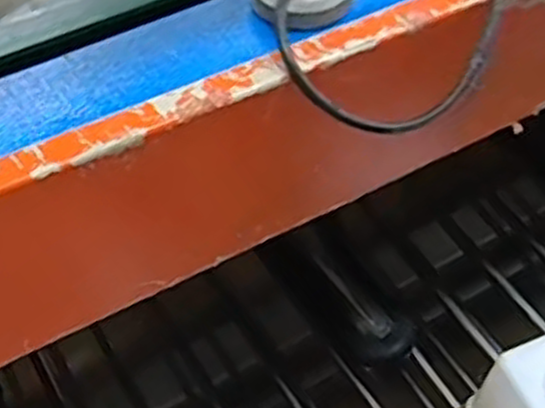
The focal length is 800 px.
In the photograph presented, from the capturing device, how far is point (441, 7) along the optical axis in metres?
0.294

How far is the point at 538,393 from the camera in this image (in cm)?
59.0

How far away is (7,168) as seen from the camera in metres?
0.242

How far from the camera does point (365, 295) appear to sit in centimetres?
76.8

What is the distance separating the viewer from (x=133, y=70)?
0.276 metres

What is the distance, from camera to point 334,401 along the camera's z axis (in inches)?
40.96

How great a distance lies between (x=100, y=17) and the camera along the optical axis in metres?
0.293

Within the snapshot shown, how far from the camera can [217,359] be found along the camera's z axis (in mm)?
1081

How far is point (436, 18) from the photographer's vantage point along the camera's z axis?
293 mm
